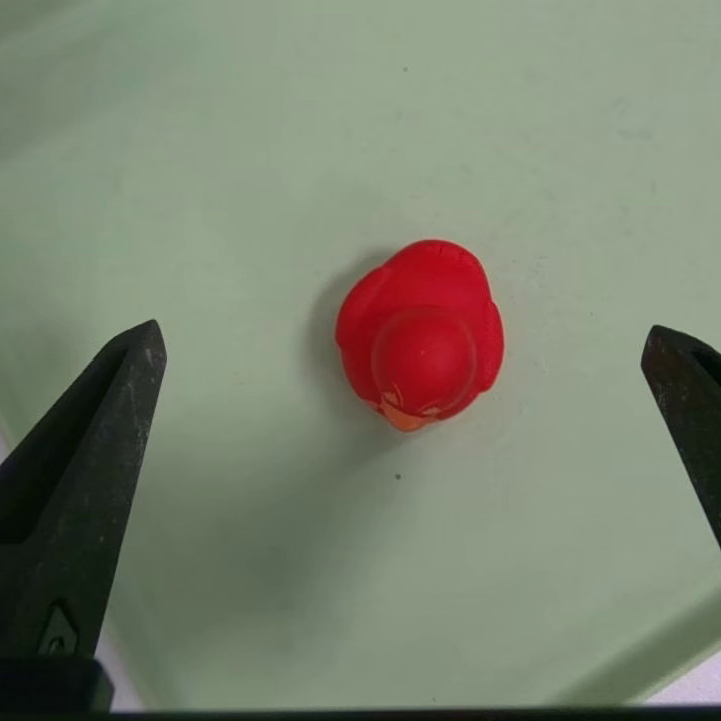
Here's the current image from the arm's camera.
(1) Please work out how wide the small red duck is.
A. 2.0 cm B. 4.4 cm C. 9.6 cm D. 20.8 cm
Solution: B
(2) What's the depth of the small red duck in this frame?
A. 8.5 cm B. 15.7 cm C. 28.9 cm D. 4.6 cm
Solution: B
